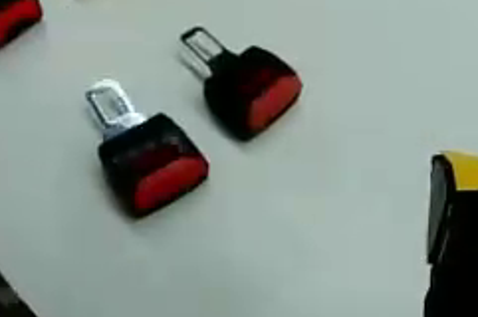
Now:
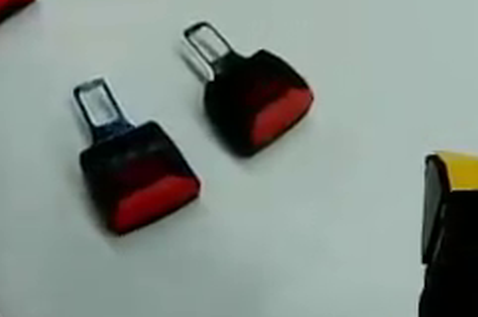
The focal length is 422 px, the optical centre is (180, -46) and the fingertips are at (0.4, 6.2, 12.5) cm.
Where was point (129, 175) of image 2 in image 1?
[145, 162]
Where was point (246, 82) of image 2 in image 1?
[241, 75]
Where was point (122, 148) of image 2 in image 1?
[138, 140]
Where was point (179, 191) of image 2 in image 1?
[191, 172]
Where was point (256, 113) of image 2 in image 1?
[251, 102]
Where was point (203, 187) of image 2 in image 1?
[210, 168]
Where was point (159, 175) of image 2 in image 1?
[173, 159]
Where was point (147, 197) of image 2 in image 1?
[163, 180]
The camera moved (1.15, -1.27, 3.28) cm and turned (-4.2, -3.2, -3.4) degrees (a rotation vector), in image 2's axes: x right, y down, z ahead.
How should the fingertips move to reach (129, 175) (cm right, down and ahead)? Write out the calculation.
Match in image 1: (145, 162)
Lens distortion: too large to triangulate
Estimated depth ≈ 18.4 cm
Right of the camera ≈ -2.5 cm
Down from the camera ≈ 10.7 cm
Offset = (right, down, depth) − fingertips = (-2.5, 10.7, 18.4) − (0.4, 6.2, 12.5) = (-2.9, 4.5, 5.9) cm
Between the fingers? no
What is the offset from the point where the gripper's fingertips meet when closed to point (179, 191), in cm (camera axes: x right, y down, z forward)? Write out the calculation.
Match in image 1: (191, 172)
Lens distortion: too large to triangulate
Estimated depth ≈ 18.3 cm
Right of the camera ≈ -0.1 cm
Down from the camera ≈ 11.6 cm
Offset = (right, down, depth) − fingertips = (-0.1, 11.6, 18.3) − (0.4, 6.2, 12.5) = (-0.5, 5.4, 5.8) cm
Between the fingers? no
